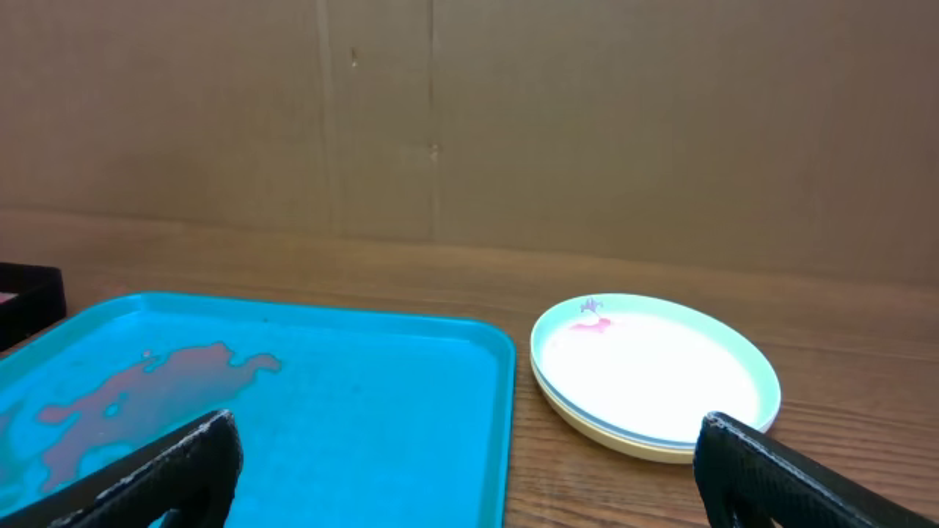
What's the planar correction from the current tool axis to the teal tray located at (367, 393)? left 7.8 centimetres, down 17.6 centimetres
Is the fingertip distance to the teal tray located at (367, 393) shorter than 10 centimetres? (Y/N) N
